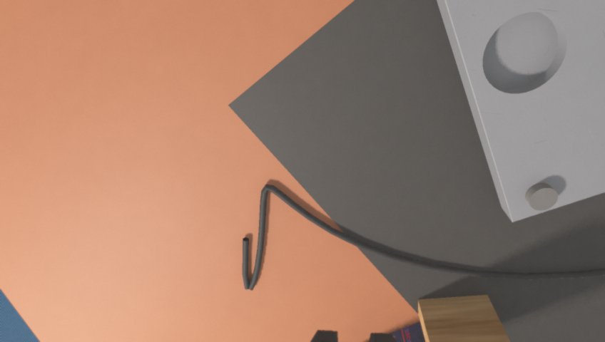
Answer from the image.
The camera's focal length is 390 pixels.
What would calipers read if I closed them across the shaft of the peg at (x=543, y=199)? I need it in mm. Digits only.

16

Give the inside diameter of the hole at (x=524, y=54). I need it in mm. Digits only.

42

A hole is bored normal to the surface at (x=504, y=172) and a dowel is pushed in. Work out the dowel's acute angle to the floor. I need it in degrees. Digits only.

90

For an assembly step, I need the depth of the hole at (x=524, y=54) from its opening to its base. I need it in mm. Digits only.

9

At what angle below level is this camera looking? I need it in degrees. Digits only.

62

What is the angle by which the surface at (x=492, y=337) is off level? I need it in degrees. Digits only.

90

